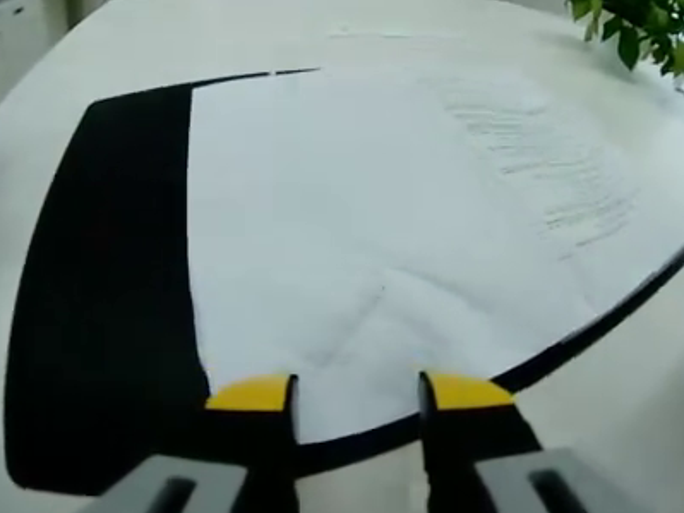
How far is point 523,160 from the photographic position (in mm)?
233

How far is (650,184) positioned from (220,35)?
536mm

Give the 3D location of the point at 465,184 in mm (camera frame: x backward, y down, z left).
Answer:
(-210, -43, -76)

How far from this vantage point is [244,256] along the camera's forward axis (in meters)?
0.170

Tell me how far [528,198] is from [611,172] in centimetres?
12.1

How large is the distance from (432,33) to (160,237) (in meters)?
0.494

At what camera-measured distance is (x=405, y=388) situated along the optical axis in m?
0.134

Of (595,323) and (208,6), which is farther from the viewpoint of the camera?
(208,6)

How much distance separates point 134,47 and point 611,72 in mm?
893

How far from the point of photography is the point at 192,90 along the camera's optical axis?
27.7cm

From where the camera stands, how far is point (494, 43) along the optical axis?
1.583 feet

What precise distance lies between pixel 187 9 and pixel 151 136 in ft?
1.467

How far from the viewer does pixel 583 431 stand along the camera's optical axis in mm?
125

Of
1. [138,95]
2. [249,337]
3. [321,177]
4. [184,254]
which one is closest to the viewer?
[249,337]

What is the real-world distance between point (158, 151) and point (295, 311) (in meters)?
0.156

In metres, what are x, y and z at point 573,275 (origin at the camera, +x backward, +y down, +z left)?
(-0.169, 0.014, -0.126)

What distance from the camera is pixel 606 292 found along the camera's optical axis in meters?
0.160

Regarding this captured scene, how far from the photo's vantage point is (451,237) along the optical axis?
7.19 inches

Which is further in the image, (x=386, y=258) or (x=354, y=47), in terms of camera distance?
(x=354, y=47)

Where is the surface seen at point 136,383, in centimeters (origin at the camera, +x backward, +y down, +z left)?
(-12.6, 5.5, 8.5)

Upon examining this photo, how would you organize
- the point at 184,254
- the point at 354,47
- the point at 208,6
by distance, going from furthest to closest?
the point at 208,6 > the point at 354,47 > the point at 184,254

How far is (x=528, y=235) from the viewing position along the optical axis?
0.186m

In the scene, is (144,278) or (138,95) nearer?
(144,278)
